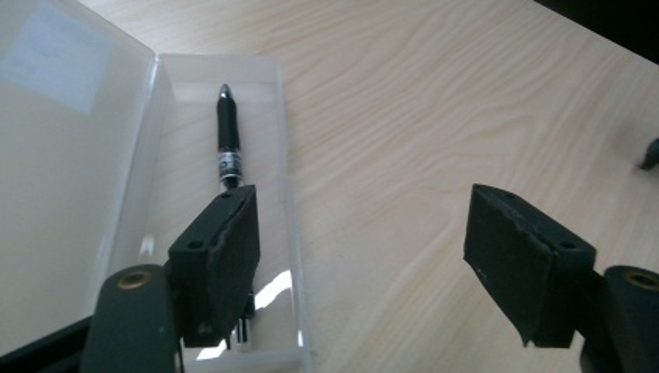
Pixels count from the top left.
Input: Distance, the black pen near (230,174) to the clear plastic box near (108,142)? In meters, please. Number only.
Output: 0.057
